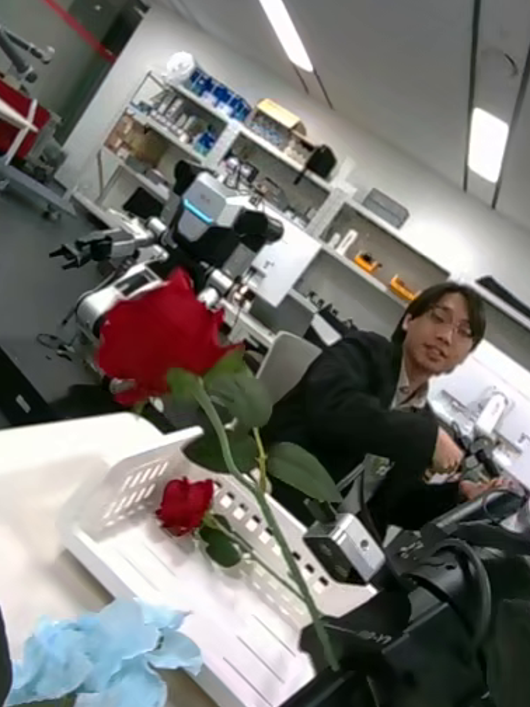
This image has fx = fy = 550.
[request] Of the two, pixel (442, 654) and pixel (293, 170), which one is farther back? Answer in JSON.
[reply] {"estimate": "pixel (293, 170)"}
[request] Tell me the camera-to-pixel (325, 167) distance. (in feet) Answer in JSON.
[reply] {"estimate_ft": 19.1}
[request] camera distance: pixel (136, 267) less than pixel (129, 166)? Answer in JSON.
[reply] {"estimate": true}
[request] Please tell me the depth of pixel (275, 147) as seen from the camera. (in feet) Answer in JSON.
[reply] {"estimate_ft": 19.1}
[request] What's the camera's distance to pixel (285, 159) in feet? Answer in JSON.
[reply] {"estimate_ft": 19.0}
